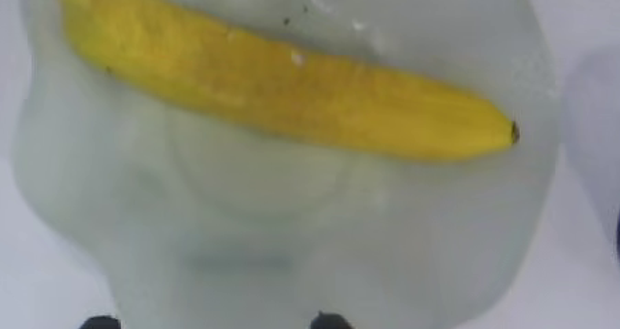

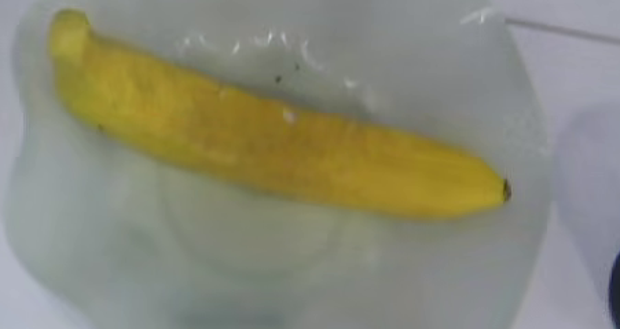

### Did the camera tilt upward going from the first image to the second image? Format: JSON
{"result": "yes"}

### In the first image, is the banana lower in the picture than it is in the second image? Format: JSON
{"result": "no"}

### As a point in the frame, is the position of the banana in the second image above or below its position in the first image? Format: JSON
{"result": "below"}

